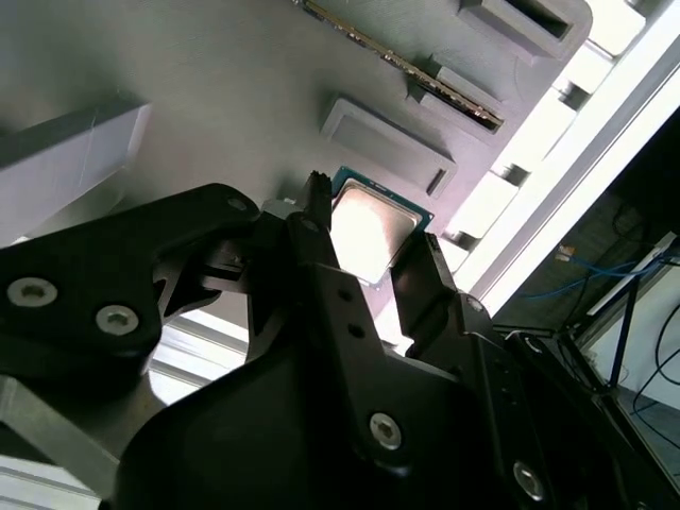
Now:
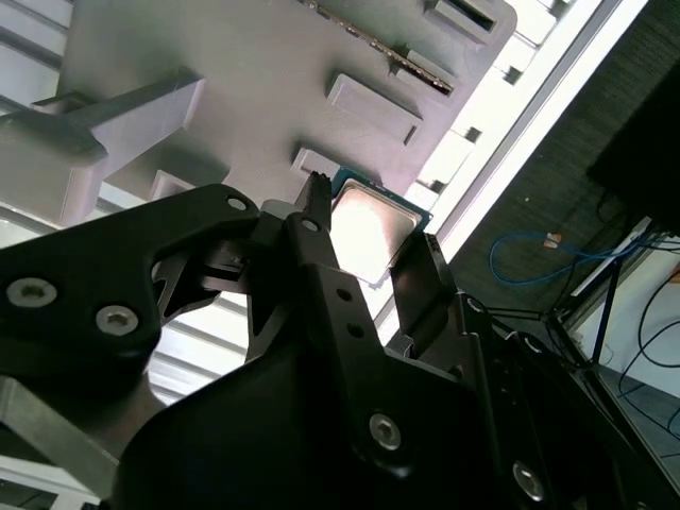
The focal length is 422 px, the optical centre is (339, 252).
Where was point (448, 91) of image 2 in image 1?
[495, 126]
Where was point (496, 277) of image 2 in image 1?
hidden
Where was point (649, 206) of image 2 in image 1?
[672, 220]
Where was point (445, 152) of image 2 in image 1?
[479, 200]
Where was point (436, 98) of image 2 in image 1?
[475, 133]
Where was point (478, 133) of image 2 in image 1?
[525, 173]
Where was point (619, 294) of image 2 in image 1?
[638, 311]
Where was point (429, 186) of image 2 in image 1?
[457, 241]
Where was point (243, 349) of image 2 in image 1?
hidden
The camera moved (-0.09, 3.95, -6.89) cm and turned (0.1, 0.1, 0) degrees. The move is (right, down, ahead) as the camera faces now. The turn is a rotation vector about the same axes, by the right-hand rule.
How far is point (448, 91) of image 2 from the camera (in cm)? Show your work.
Match in image 1: (495, 126)
Lens distortion: small
Without the rotation = (495, 126) rotated by (-0.1, -0.1, 0) degrees = (494, 127)
Disparity in x = 494 - 448 = 46 px
Pixels from centre = 494 - 339 = 155 px
Depth = (focal length * move right - pixels from centre * move ahead) / disparity = (422 * (-0.09) - 155 * (-6.89)) / 46 = (-37.98 - (-1067.95)) / 46 = 1029.97 / 46 = 22.4 cm
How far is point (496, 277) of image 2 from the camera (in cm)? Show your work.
Match in image 1: hidden, so can't triangulate
Depth ≈ 134.3 cm
